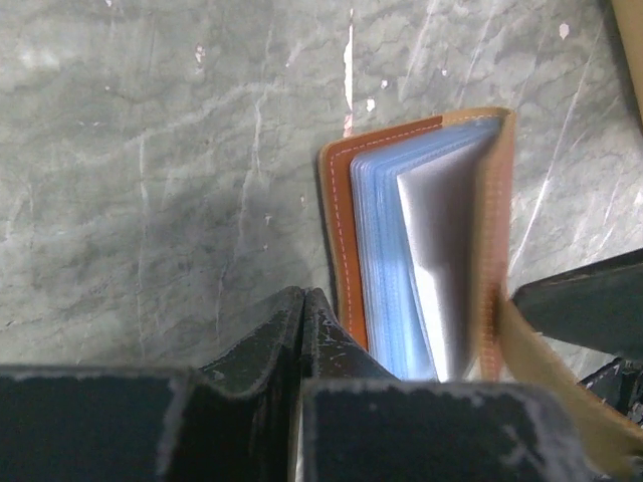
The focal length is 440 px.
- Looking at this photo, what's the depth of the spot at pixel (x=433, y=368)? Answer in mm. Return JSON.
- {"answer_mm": 163}
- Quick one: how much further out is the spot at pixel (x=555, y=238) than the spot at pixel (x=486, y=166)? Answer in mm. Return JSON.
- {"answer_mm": 83}
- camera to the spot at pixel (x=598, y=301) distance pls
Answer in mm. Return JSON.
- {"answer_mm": 123}
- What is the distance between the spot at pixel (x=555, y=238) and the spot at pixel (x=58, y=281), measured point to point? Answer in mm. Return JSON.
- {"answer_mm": 232}
